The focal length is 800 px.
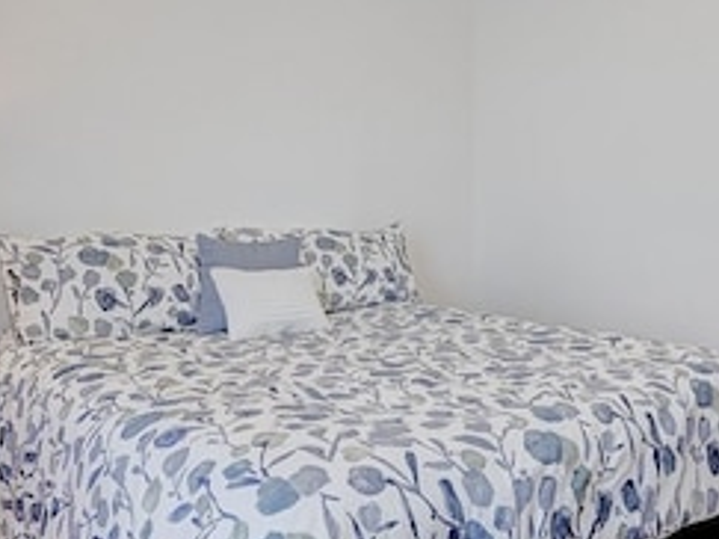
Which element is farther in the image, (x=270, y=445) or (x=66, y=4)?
(x=66, y=4)

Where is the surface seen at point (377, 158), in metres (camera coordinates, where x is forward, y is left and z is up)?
(3.94, -0.11, 0.56)

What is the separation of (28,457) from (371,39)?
8.03 ft

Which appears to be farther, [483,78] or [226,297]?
[483,78]

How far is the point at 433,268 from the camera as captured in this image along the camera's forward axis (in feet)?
13.8

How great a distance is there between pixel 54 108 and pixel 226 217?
0.78m

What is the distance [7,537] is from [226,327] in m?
0.85

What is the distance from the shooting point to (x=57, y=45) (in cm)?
305

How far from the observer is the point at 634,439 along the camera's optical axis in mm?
1872

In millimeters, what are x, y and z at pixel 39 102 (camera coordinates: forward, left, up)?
(3038, 1114, 615)

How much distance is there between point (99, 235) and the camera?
10.1 ft

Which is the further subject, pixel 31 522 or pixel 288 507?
pixel 31 522

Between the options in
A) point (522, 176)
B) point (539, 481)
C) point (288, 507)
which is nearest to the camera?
point (288, 507)

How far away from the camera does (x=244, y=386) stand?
6.86 feet

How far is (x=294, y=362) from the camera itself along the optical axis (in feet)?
7.74

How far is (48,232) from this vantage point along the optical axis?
3.10 meters

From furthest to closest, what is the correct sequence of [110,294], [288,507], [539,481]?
[110,294]
[539,481]
[288,507]

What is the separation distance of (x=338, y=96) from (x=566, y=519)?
2532 millimetres

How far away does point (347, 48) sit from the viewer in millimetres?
3794

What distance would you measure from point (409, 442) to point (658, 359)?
92cm

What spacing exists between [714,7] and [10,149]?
275 centimetres

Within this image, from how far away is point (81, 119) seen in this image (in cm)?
312

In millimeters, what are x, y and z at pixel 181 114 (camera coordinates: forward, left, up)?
(3345, 691, 643)
